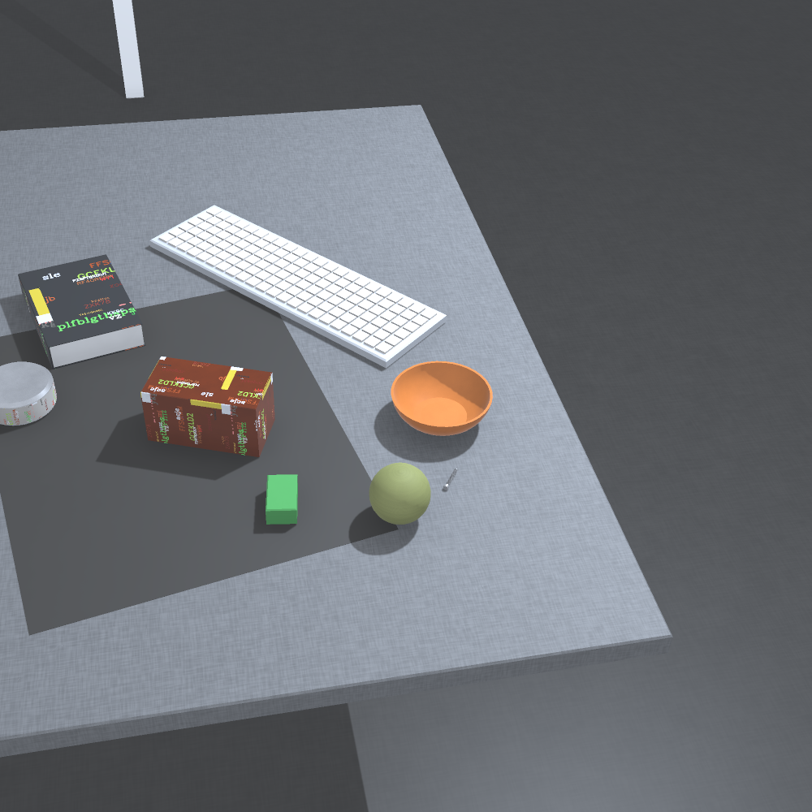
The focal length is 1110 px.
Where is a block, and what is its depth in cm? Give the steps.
Location: (282, 499)
Edges: (266, 499), (297, 499)
Size in the image = 297 - 266 = 31 px
Real size ≈ 3.3 cm
Distance from the camera = focal length × real size / size in the image = 1110 × 3.3 / 31 = 118.2 cm
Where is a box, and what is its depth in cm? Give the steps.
Location: (209, 406)
Edges: (141, 396), (275, 416)
Size in the image = √((275 - 141)² + (416 - 396)²) = 135 px
Real size ≈ 15.5 cm
Distance from the camera = focal length × real size / size in the image = 1110 × 15.5 / 135 = 127.4 cm
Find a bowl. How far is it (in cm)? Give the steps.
Location: (441, 397)
Edges: (392, 398), (492, 398)
Size in the image = 492 - 392 = 100 px
Real size ≈ 12.0 cm
Distance from the camera = focal length × real size / size in the image = 1110 × 12.0 / 100 = 133.2 cm
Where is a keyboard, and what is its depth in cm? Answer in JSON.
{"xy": [301, 284], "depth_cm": 151.8}
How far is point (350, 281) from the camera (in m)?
1.531
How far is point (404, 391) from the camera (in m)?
1.350
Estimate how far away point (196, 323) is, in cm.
147.1
